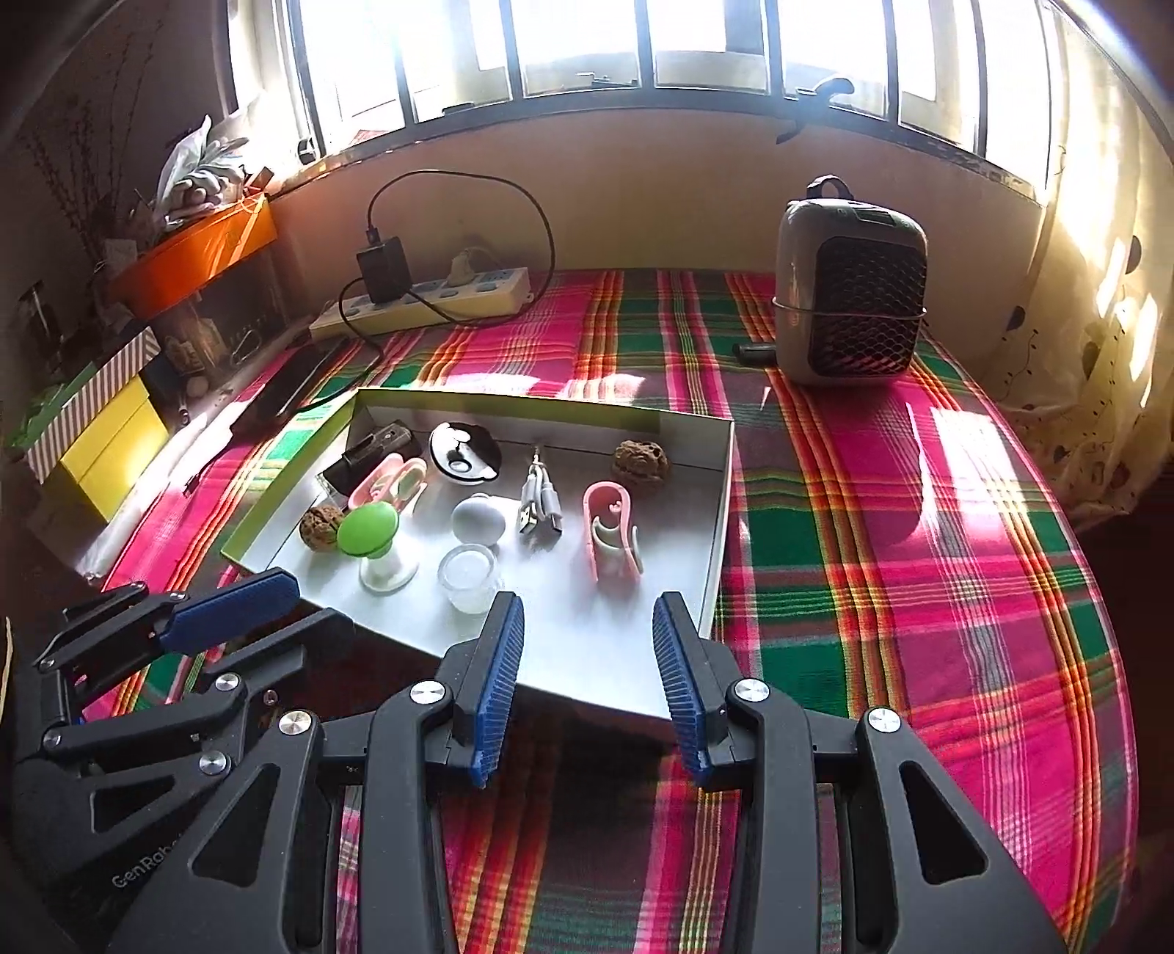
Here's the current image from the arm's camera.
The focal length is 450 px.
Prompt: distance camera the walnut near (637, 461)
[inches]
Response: 8.3 inches

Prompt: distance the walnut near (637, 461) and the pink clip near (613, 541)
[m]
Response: 0.040 meters

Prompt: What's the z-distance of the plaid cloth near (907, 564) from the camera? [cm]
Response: 18.5 centimeters

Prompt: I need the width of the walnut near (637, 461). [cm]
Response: 2.8 centimeters

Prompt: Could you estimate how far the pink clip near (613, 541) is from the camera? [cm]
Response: 20.2 centimeters

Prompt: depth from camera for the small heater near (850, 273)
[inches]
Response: 8.6 inches

